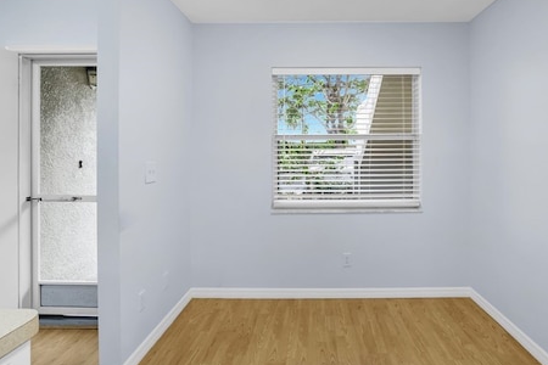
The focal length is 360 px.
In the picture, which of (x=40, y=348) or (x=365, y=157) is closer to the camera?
(x=40, y=348)

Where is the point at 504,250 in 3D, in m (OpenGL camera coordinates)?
(1.78, -0.52, -2.66)

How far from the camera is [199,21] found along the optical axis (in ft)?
11.0

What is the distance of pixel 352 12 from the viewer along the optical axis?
3.00 meters

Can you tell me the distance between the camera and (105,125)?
2.26 metres

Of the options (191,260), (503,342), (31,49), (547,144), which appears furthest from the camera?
(191,260)

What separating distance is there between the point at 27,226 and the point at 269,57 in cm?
243

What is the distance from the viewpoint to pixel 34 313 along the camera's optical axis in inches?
42.4

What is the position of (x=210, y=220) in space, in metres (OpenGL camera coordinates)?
(-0.58, -0.35, -3.55)

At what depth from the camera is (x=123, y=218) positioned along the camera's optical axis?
2358mm

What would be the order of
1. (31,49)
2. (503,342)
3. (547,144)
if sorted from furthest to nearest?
1. (31,49)
2. (503,342)
3. (547,144)

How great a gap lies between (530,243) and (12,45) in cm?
418

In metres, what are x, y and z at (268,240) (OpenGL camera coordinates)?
(-0.03, -0.53, -3.49)

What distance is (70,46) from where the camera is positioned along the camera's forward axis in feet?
9.90

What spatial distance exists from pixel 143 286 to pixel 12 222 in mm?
1217

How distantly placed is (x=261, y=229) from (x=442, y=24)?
2.58m

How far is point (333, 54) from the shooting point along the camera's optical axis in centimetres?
328

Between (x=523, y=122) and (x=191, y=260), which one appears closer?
(x=523, y=122)

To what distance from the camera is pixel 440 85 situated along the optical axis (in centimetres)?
321

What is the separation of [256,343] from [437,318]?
1.47m

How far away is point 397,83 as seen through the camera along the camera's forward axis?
3332 mm

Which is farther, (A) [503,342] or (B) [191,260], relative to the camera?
(B) [191,260]

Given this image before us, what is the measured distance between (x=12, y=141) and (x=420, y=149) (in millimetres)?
3360
